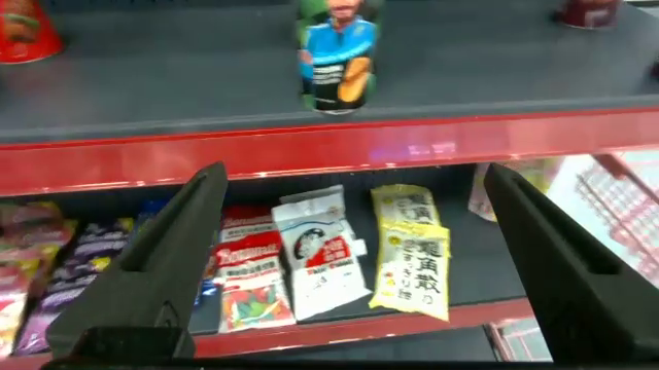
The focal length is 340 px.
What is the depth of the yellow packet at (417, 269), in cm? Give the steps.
Actual span ≈ 12.4 cm
Opposite edges: (378, 264), (447, 274)
Span in the image = sqrt((447 - 378)^2 + (274 - 264)^2) = 70 px
Distance from the camera = focal length * actual span / span in the image = 340 * 12.4 / 70 = 60.2 cm
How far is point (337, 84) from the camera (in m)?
0.260
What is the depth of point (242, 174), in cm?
27.4
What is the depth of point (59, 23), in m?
0.440
